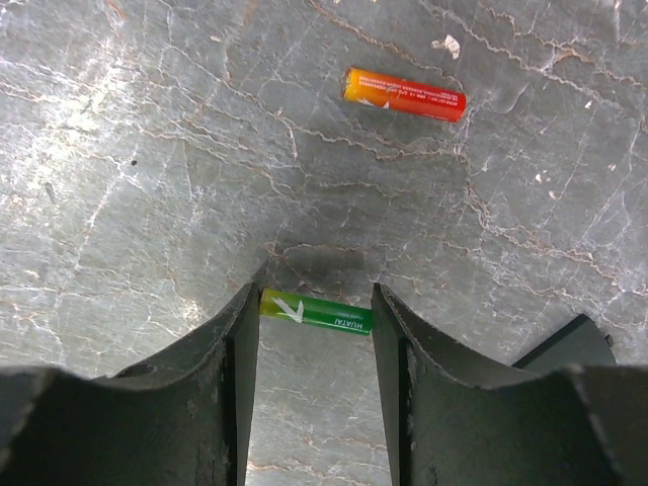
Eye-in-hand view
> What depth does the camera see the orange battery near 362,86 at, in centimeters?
12.8 cm
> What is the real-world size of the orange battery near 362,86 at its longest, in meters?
0.043 m
